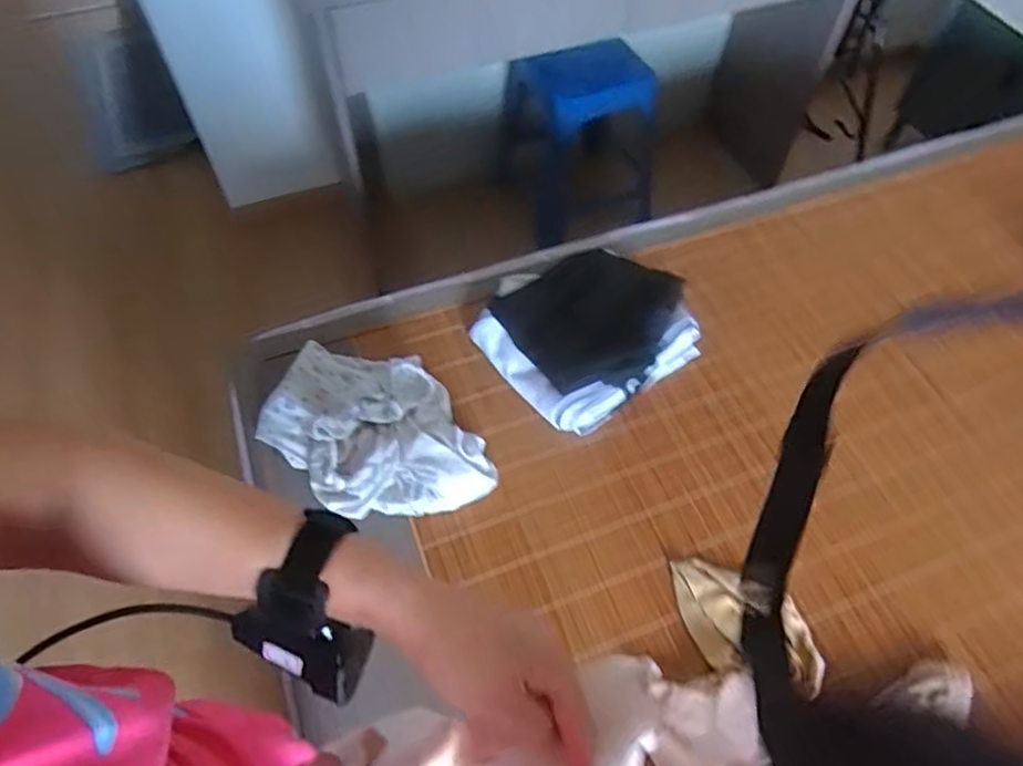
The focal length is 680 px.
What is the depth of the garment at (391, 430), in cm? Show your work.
Edges: (254, 439), (483, 440)
Real size ≈ 28.7 cm
Size in pixels = √((483 - 254)² + (440 - 439)²) = 229 px
Distance = focal length × real size / size in pixels = 680 × 28.7 / 229 = 85.2 cm
